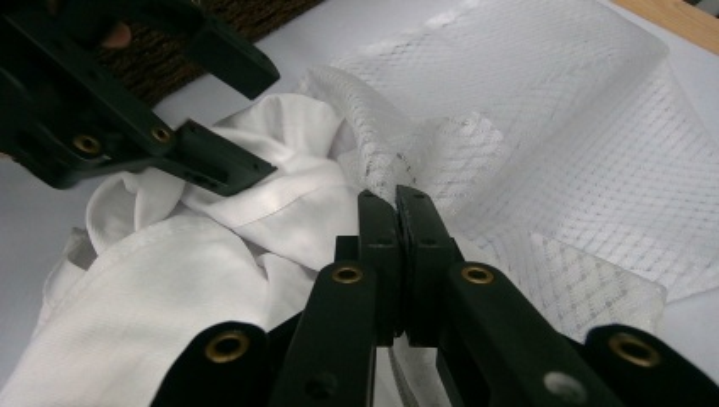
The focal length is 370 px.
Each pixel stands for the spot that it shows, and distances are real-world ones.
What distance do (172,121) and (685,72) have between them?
1.179ft

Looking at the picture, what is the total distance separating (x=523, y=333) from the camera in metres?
0.056

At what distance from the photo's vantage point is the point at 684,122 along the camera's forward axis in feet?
0.766

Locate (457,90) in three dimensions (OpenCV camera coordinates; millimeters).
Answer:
(67, -77, 250)

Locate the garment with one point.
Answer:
[170,280]

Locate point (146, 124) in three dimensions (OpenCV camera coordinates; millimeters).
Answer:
(-73, -28, 127)

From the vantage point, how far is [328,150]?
0.172m

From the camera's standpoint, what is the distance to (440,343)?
0.254ft

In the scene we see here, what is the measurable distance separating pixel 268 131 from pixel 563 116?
18.3 centimetres

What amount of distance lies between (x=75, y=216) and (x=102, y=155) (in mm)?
138

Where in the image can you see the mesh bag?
(543,144)

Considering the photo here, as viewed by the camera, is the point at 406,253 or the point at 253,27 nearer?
the point at 406,253

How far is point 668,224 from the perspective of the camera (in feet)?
0.684

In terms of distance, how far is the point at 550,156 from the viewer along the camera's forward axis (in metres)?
0.221

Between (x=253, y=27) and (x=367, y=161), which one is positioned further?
(x=253, y=27)

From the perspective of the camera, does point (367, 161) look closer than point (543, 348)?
No

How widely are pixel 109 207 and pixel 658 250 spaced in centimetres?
29.0

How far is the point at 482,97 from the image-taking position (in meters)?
0.246

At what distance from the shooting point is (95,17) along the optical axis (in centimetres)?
12.5
